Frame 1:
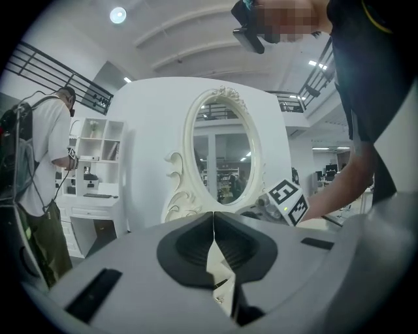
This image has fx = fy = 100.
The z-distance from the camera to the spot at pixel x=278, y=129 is 897mm.
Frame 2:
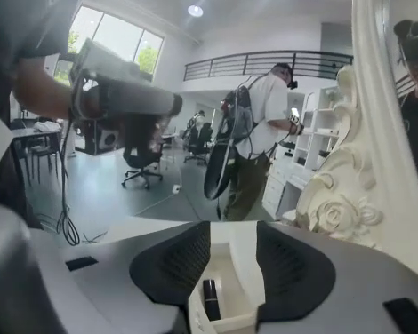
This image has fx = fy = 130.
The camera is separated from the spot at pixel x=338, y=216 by 131mm.
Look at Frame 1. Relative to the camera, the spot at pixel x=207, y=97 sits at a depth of 413mm.
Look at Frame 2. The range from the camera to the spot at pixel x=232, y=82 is 3218mm.
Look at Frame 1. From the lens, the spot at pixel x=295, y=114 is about 2334mm away.
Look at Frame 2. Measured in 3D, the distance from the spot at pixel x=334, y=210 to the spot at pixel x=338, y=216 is 11mm.
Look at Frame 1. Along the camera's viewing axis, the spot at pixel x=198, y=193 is 362mm out.
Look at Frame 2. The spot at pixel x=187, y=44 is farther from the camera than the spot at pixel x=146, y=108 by 3533mm.
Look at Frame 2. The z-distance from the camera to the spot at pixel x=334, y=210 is 140mm.
